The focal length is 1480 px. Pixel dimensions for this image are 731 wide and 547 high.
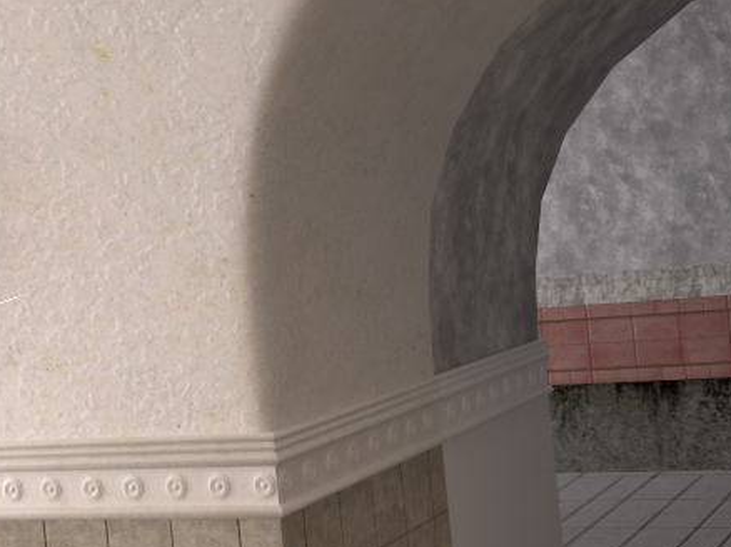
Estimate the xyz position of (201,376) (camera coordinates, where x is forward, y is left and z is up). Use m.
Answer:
(4.64, 0.51, -0.32)

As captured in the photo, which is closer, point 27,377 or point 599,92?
point 27,377

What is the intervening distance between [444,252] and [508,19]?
3.29 ft

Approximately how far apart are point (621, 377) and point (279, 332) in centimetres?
826

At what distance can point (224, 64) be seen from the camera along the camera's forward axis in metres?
4.26

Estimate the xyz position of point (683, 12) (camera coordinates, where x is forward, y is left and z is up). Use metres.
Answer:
(11.21, -2.43, 1.99)

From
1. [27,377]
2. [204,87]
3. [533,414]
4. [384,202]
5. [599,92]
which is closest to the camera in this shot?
[204,87]

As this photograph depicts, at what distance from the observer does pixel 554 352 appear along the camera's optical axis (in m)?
12.7

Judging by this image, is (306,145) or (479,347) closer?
(306,145)

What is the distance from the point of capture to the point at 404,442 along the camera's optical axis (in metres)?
5.42

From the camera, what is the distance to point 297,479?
4.68m

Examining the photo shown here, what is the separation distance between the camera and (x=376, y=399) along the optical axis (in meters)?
5.20

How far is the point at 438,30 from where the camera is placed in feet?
16.2

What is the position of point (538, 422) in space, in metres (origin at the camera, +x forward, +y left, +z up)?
(6.73, -0.78, -0.68)

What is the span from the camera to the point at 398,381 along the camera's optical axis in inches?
213

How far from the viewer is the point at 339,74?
454cm

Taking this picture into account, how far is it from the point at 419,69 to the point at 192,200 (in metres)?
1.00

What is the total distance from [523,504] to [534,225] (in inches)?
50.1

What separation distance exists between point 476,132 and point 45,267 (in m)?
1.89

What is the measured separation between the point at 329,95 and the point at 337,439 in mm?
1149

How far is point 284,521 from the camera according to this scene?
4.58 metres

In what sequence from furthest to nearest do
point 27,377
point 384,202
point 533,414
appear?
1. point 533,414
2. point 384,202
3. point 27,377

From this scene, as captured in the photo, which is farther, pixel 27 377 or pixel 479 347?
pixel 479 347
